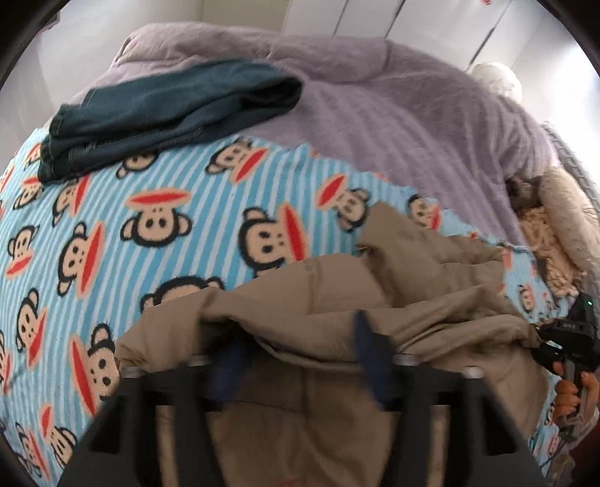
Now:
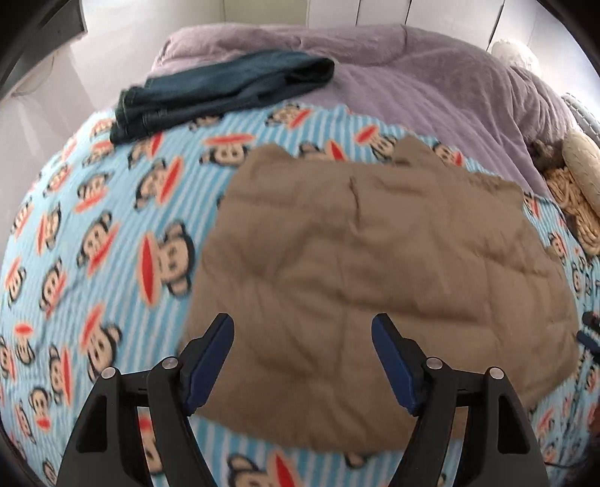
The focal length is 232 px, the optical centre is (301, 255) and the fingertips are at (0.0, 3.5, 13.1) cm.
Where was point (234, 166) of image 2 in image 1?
[161, 244]
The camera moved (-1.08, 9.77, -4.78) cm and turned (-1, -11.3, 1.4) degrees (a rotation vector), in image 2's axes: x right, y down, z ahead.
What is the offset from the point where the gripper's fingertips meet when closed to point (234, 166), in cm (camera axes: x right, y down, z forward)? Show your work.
Match in image 1: (161, 244)
Lens distortion: too large to triangulate
Estimated depth ≈ 25.7 cm
Right of the camera ≈ -8.0 cm
Down from the camera ≈ -10.8 cm
Offset = (right, down, depth) - fingertips = (-8.0, -10.8, 25.7) - (0.0, 3.5, 13.1) = (-8.0, -14.3, 12.6) cm
Between the fingers? no
